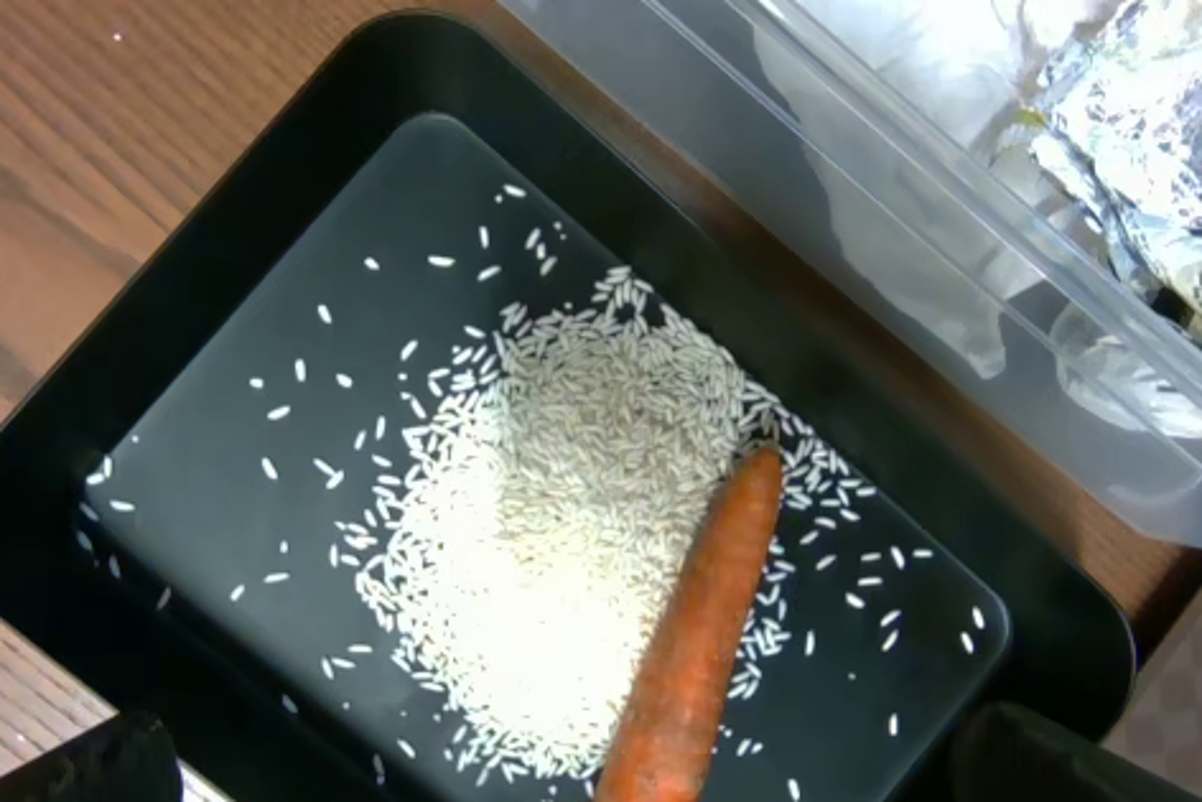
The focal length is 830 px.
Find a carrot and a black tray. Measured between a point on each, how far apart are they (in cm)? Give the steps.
Carrot: pixel (653, 775), depth ≈ 22.3 cm
Black tray: pixel (202, 660), depth ≈ 23.8 cm
Offset across the image ≈ 13.1 cm
Depth offset = 23.8 − 22.3 = 1.5 cm
Distance = √(offset across the image² + depth offset²) = √(13.1² + 1.5²) = 13.2 cm
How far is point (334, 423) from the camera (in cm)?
24.1
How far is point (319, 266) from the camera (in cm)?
24.0
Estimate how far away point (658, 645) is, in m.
0.234
